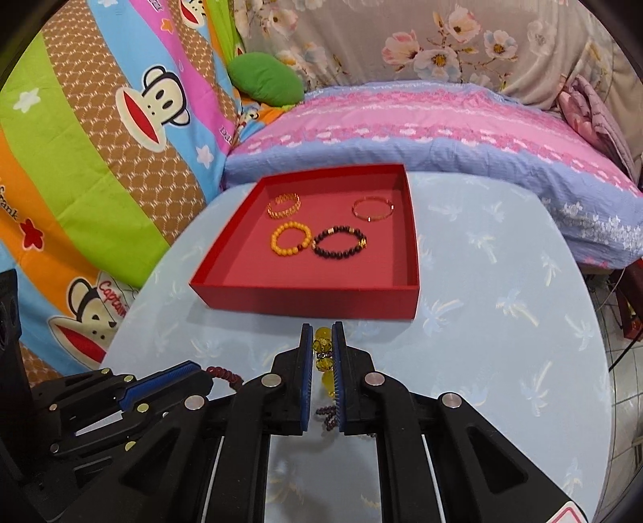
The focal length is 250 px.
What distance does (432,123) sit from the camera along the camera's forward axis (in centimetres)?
49.3

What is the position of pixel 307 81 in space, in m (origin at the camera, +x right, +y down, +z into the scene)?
(-0.072, -0.907, 0.943)

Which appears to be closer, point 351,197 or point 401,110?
point 351,197

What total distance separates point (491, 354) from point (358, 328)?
0.132 m

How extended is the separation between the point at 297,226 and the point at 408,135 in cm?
32.9

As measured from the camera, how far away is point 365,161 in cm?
45.8

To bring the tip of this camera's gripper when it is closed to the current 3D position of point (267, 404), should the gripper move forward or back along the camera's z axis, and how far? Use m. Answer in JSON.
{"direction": "back", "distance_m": 0.059}

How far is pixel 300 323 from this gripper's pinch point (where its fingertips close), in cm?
12.4

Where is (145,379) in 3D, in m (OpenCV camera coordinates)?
(-0.101, 0.062, 0.105)

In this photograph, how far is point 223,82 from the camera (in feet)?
1.965

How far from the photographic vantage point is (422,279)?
0.252 m

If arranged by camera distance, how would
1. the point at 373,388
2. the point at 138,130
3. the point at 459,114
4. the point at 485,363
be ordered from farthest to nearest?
the point at 459,114, the point at 138,130, the point at 485,363, the point at 373,388

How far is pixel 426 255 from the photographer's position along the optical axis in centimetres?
27.2

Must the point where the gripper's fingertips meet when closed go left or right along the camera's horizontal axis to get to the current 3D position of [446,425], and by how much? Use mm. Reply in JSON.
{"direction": "right", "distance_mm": 35}

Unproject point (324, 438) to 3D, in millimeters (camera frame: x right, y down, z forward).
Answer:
(2, 137, 171)

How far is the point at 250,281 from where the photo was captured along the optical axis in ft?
1.002

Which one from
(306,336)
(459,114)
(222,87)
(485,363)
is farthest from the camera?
(222,87)

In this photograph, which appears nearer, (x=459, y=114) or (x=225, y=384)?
(x=225, y=384)

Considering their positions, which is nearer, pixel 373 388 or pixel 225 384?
pixel 373 388

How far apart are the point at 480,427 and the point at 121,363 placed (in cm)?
40.8

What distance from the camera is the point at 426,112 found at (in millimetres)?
563

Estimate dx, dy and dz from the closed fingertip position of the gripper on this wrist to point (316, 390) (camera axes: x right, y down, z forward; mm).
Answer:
(-6, 68, 72)

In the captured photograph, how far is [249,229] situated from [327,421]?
29.4cm

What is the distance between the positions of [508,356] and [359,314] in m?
0.153

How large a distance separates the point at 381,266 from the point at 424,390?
14.4cm

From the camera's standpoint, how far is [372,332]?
22.6 cm

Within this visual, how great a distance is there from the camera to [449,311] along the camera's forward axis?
220 millimetres
